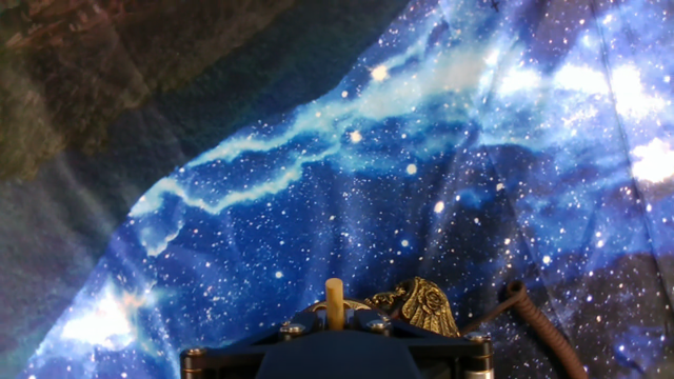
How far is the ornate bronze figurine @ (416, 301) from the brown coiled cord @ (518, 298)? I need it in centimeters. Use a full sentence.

The vector from the ornate bronze figurine @ (416, 301) to the brown coiled cord @ (518, 298) has a length of 9.9 centimeters.

